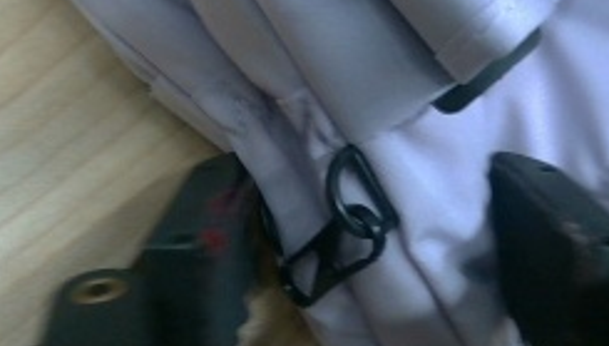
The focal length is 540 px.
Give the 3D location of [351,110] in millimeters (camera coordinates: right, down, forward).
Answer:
(7, -10, 83)

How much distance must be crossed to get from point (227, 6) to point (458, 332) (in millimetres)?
64

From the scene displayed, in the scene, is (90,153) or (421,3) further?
(90,153)

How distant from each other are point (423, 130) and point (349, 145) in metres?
0.013

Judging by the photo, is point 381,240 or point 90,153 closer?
point 381,240

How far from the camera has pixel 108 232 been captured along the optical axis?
103 mm

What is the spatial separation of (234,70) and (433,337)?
0.056 metres

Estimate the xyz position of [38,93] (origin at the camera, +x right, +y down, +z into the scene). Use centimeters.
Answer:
(-5.3, -1.6, 10.9)

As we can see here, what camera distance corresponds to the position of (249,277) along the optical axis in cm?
8.8

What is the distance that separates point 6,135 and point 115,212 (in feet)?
0.083

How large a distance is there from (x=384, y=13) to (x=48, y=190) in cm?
7.0

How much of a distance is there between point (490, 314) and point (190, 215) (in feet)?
0.163

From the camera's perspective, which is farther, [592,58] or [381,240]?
[592,58]

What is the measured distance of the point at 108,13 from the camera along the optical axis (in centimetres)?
9.8

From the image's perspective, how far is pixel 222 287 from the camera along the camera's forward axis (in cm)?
7.3

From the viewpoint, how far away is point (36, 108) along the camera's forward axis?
4.23 inches

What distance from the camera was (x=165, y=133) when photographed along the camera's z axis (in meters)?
0.110

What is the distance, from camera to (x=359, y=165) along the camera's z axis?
86 millimetres

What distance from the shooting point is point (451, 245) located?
0.086m

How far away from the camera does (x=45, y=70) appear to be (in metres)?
0.111

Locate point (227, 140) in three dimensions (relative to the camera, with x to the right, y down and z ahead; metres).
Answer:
(-0.013, -0.006, 0.095)
